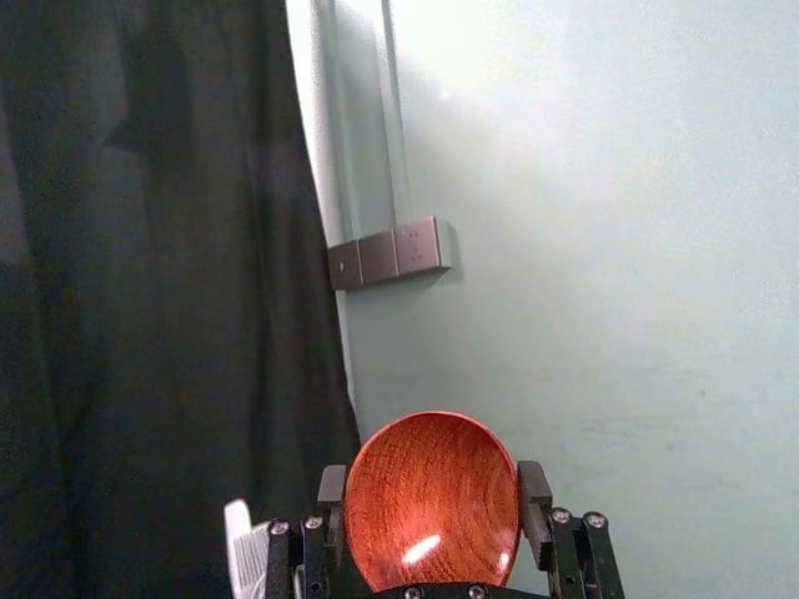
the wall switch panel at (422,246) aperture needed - 8.4 cm
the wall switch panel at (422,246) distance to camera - 82.2 cm
